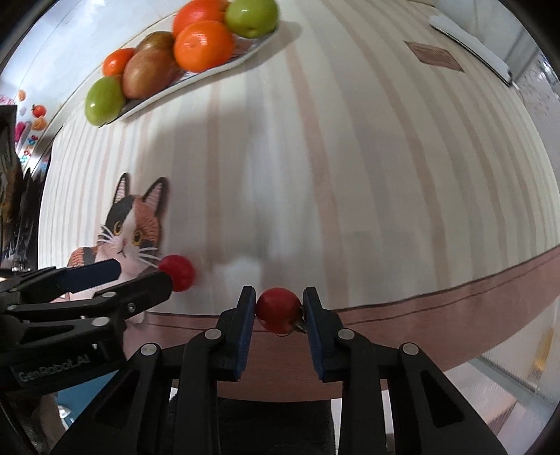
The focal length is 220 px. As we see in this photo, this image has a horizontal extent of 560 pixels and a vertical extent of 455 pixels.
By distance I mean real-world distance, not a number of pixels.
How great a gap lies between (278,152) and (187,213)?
9.2 cm

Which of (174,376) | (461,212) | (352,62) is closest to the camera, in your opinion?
(174,376)

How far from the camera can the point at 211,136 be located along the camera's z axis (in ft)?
0.58

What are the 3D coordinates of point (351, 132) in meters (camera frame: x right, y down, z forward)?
(0.060, -0.085, 0.153)

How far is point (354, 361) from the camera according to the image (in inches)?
2.39

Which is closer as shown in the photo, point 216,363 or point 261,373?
point 216,363

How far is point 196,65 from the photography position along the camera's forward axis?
0.15 metres

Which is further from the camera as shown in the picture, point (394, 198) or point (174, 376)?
point (394, 198)

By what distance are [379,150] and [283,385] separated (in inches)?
7.95

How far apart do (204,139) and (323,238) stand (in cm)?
14.0

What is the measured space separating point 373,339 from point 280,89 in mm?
227

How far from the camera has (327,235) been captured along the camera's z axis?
0.15 m

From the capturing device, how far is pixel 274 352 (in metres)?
0.15

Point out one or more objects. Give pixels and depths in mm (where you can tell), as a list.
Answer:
- brown label (434, 56)
- brown border band (420, 308)
- plate (217, 68): 159 mm

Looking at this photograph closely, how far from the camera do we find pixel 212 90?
0.18m

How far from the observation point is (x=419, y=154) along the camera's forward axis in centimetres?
14.0

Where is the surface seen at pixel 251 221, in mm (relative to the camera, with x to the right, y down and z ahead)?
(-20, -13, 162)

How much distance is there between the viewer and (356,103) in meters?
0.15
